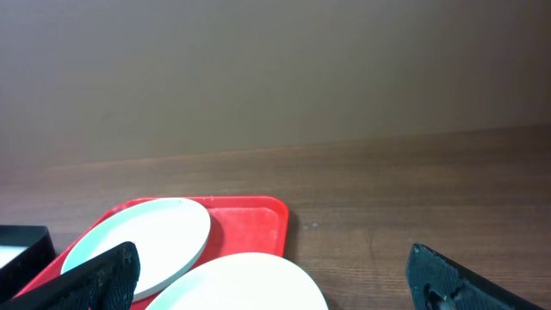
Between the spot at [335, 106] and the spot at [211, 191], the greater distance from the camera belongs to the spot at [335, 106].
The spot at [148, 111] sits 628 mm from the camera.
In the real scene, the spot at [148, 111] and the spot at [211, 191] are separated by 269 mm, point to point.
